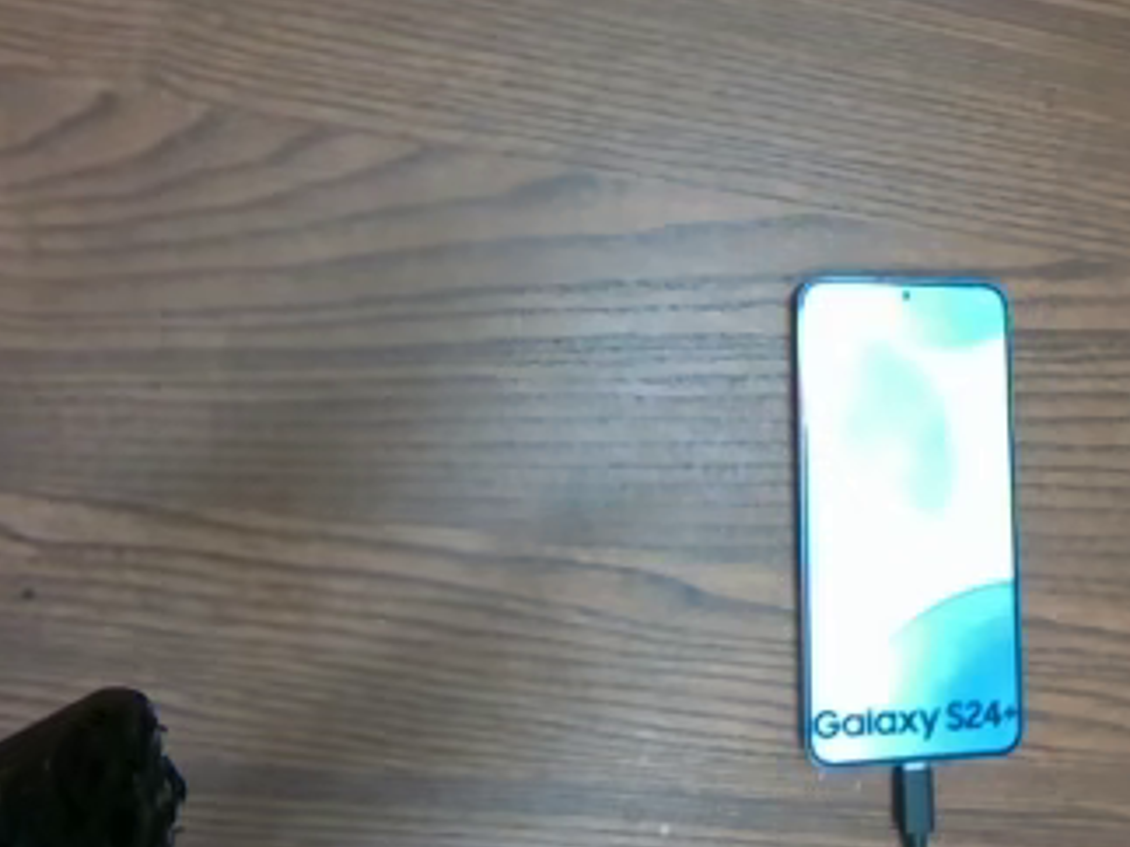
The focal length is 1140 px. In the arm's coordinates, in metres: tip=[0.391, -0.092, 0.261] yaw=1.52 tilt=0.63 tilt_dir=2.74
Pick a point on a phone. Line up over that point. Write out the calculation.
Phone: pixel (911, 617)
Where the gripper would land: (506, 572)
Offset right in the picture ≈ 0.130 m
Offset up in the picture ≈ -0.014 m
Picture right, in the arm's axes = (cos(yaw), sin(yaw)) = (cos(1.52), sin(1.52)) = (0.051, 0.999)
Picture up, in the arm's axes = (-sin(yaw), cos(yaw)) = (-0.999, 0.051)
Move = offset right × picture right + offset up × picture up = 0.130 × (0.051, 0.999) + (-0.014) × (-0.999, 0.051) = (0.021, 0.129) m
Target = tip + move = (0.391, -0.092) + (0.021, 0.129) = (0.412, 0.037) m
Distance to move = √(0.021² + 0.129²) = 0.131 m
Lined up already (within 0.02 m)? 0.131 ≥ 0.02, so no
